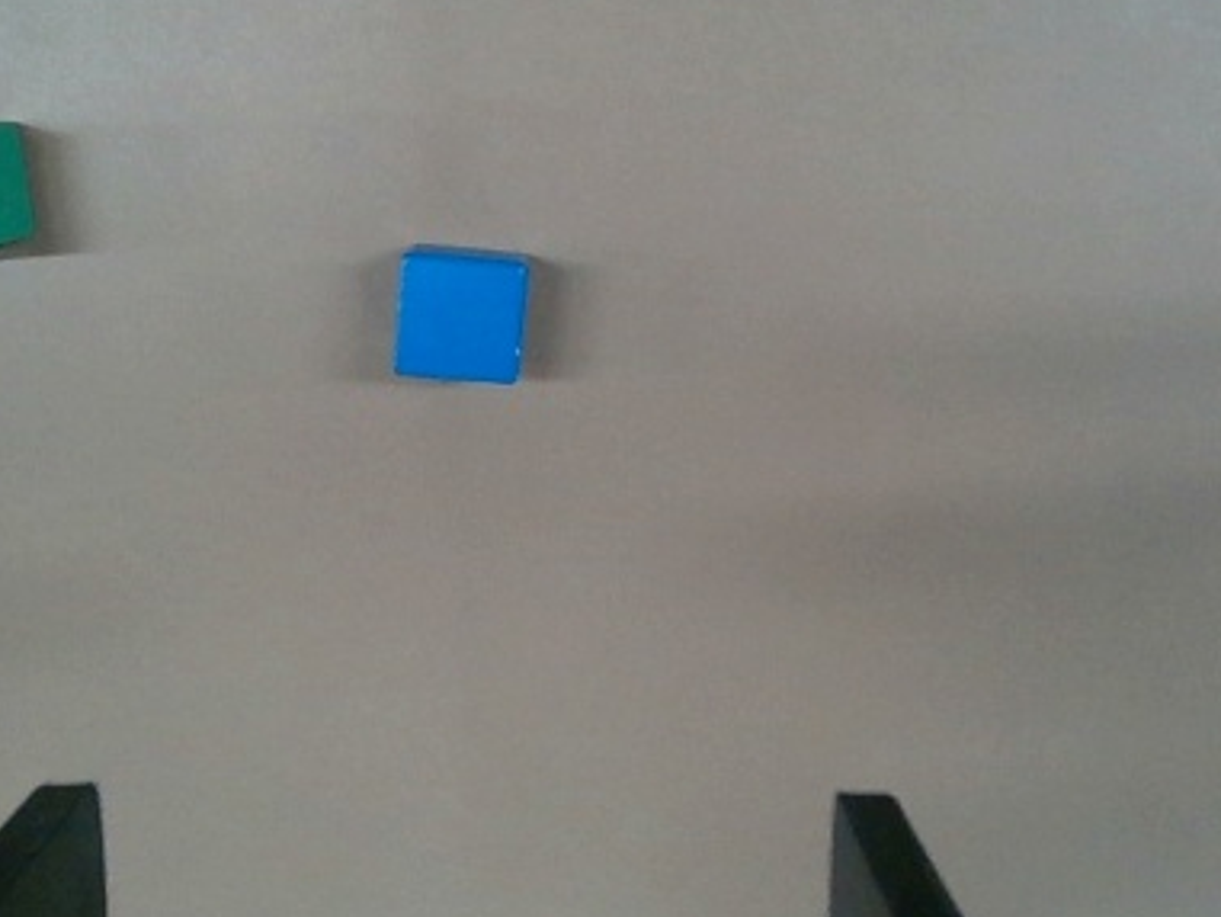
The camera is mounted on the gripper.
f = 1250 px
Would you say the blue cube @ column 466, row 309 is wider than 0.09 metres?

no

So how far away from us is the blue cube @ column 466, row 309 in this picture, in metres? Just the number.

0.491

